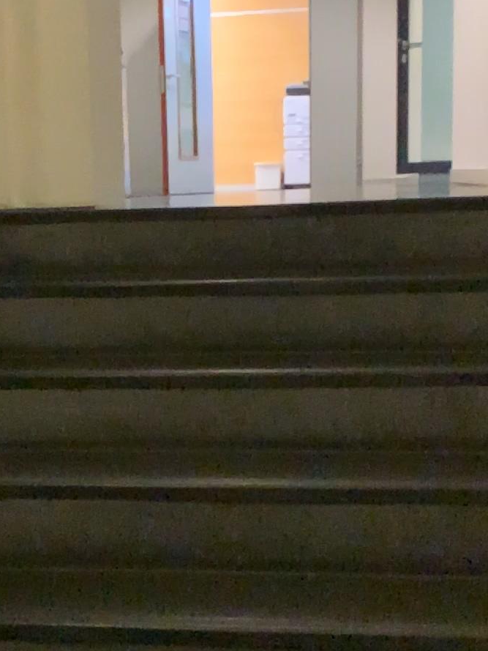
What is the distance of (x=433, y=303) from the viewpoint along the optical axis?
8.62 ft

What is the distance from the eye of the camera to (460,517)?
217 centimetres

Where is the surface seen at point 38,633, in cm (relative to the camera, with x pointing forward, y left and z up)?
(195, 35, -52)

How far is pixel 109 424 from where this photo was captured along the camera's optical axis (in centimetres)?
240

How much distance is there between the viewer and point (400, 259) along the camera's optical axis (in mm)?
2756

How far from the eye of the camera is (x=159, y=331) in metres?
2.60

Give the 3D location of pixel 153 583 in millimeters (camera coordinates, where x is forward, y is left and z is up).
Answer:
(2114, 165, -470)

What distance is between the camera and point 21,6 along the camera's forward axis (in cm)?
320

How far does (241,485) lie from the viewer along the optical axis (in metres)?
2.26

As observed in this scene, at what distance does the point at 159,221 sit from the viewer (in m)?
2.91

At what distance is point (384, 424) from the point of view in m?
2.37
